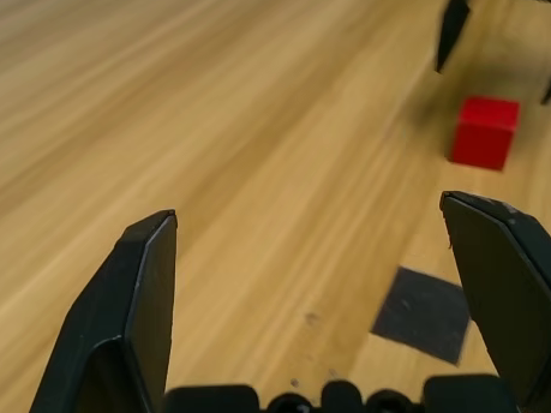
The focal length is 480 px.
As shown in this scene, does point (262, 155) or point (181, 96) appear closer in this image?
point (262, 155)

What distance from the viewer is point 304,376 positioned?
257 millimetres

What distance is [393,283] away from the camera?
0.300m

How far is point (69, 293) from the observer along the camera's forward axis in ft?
1.010

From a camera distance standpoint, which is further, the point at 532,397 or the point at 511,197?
the point at 511,197

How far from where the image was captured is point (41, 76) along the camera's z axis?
55.0 cm

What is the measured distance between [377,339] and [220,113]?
0.274 m

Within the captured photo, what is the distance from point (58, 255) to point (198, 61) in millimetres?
299

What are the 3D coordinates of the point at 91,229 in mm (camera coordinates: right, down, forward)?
(-138, 18, 351)

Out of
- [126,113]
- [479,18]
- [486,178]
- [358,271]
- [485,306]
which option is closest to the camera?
[485,306]

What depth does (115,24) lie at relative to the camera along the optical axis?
654mm

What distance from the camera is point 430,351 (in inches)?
10.42

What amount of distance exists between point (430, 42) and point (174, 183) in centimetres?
34.2

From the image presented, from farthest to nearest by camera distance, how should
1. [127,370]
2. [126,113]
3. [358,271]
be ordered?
[126,113] > [358,271] > [127,370]

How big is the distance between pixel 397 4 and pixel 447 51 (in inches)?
12.31

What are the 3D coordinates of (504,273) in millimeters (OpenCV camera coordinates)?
(46, 13, 97)

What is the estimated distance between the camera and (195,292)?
0.304 m

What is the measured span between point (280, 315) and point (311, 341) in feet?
0.084

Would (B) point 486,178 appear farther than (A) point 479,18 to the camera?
No

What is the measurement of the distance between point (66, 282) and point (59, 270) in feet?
0.046

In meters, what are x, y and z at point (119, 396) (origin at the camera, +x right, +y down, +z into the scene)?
(-0.027, 0.033, 0.081)

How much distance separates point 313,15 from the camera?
0.621 meters

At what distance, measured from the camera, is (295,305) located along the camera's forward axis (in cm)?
29.2
